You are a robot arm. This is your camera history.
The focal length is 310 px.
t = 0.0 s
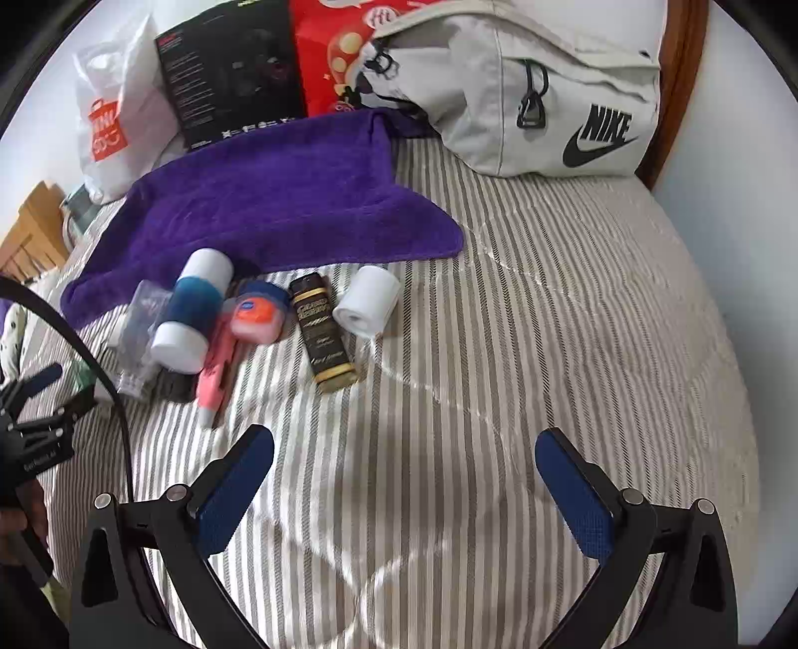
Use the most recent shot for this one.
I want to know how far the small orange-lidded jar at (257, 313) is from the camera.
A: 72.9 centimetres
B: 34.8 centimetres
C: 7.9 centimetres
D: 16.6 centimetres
D
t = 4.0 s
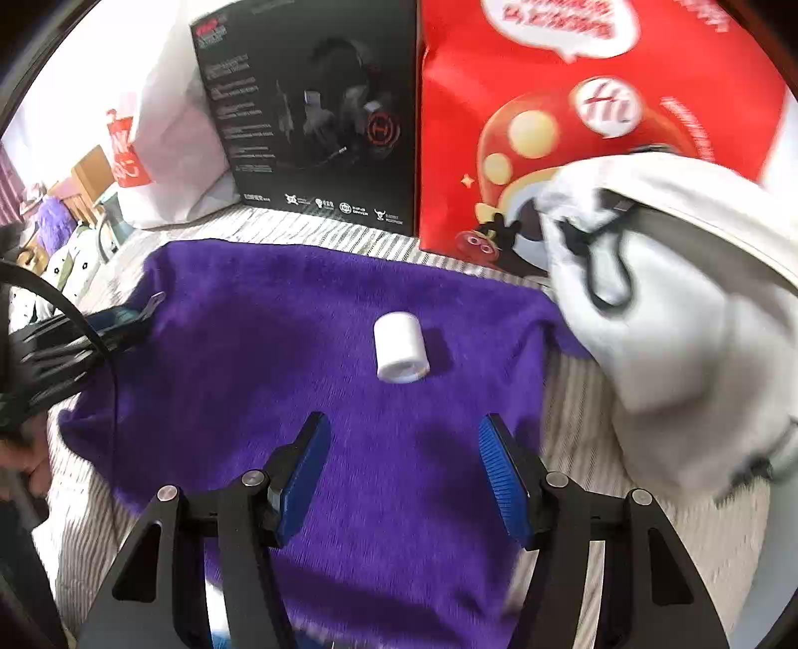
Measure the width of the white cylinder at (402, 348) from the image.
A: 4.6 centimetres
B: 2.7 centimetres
B
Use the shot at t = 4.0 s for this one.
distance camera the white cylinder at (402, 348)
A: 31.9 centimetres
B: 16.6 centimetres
B
